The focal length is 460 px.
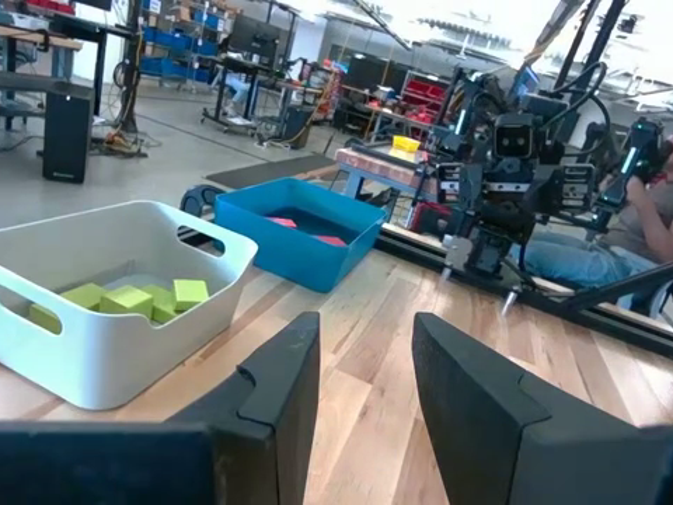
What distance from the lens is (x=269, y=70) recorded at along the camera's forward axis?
15.887 ft

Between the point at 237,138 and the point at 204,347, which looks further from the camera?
the point at 237,138

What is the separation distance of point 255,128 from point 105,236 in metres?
5.156

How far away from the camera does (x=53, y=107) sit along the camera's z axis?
2943 mm

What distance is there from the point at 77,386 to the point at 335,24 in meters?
4.966

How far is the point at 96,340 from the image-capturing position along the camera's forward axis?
268 mm

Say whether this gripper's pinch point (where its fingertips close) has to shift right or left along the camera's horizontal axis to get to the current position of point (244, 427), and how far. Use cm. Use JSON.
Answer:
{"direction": "left", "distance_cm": 2.1}

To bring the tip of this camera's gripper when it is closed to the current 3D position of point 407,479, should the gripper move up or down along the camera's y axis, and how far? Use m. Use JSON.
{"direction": "down", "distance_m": 0.141}

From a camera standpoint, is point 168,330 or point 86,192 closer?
point 168,330

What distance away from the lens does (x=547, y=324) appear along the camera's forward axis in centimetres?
67.0

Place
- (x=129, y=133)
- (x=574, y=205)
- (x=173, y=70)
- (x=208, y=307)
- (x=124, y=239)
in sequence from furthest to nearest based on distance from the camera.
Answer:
(x=173, y=70), (x=129, y=133), (x=574, y=205), (x=124, y=239), (x=208, y=307)

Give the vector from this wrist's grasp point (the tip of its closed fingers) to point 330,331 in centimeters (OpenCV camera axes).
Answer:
(-1.6, 6.4, 37.0)

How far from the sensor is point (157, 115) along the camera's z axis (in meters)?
5.588

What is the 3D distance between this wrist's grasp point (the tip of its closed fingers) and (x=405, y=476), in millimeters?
257

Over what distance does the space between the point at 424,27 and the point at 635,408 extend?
178.76 inches

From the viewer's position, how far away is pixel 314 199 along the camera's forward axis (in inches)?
31.33

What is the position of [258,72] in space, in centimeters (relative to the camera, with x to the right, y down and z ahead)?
(-84.5, -194.9, 491.7)

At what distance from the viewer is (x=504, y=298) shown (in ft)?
2.359

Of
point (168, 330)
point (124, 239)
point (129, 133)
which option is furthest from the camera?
point (129, 133)

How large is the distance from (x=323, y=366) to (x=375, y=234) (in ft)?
1.103

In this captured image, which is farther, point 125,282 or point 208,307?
point 125,282

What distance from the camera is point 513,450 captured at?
0.198 ft

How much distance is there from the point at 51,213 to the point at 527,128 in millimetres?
2757

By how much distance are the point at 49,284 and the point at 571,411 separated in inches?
16.31

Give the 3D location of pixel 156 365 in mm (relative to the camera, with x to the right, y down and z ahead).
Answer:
(-131, 82, 326)

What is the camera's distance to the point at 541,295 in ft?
2.336

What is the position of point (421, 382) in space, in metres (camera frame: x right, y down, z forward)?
(0.018, 0.028, 0.097)
